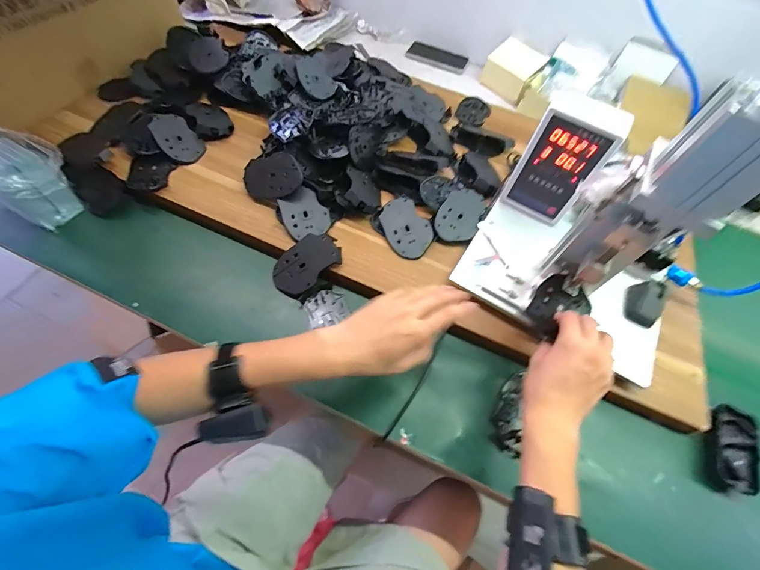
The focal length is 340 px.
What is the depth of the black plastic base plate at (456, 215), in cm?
59.2
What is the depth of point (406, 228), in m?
0.570
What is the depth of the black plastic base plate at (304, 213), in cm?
57.0
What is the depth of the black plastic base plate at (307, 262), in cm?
53.7
